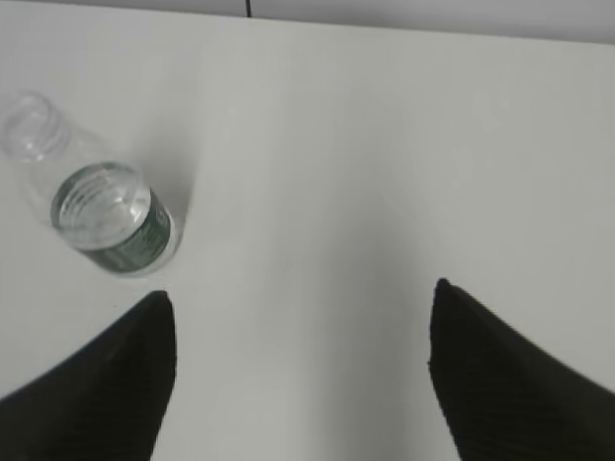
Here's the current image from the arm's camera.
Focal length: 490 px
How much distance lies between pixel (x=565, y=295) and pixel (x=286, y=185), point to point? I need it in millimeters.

230 mm

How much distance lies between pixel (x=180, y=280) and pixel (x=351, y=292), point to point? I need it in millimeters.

128 mm

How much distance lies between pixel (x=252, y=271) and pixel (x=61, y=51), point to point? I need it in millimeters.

269 mm

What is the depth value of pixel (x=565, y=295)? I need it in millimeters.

373 mm

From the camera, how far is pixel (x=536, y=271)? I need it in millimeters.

379 mm

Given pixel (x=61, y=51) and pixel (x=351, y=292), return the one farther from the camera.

Pixel (x=61, y=51)

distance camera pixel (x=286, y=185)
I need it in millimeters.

397 mm

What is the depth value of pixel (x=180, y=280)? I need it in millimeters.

367 mm

